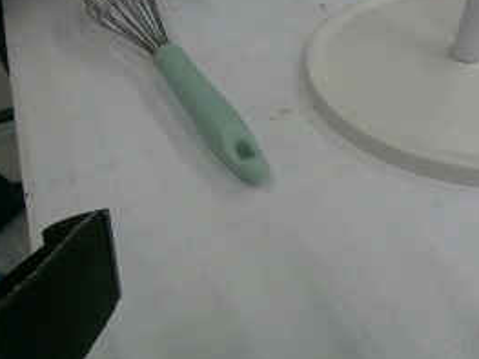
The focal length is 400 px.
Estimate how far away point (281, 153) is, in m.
0.228
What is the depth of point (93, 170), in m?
0.233
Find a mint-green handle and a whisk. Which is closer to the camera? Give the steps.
Mint-green handle: pixel (215, 117), depth ≈ 22.0 cm
Whisk: pixel (121, 8), depth ≈ 36.9 cm
Compare the depths: 22.0 < 36.9
Answer: mint-green handle
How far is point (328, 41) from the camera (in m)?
0.281
